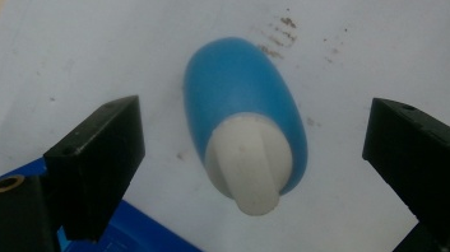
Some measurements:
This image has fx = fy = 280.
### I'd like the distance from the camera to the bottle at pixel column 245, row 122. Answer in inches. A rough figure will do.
The bottle at pixel column 245, row 122 sits about 4 in away.

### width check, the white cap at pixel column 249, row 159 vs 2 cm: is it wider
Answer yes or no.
Yes.

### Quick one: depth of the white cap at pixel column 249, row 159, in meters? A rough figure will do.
Close to 0.09 m.

